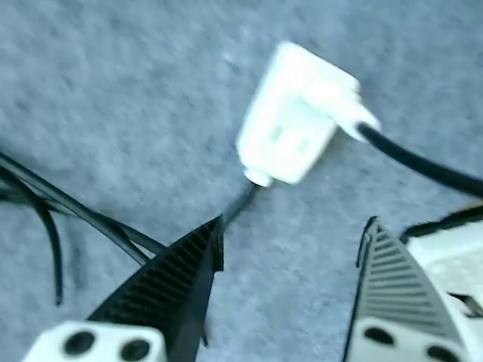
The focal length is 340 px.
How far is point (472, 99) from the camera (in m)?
0.151
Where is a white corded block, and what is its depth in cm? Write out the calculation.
Pixel: (306, 96)
Endpoints: (282, 180), (338, 68)
Size in pixels = sqrt((338 - 282)^2 + (180 - 68)^2) = 125 px
Physical size ≈ 4.9 cm
Depth = focal length * physical size / size in pixels = 340 * 4.9 / 125 = 13.3 cm
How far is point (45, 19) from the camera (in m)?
0.124
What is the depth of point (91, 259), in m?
0.178
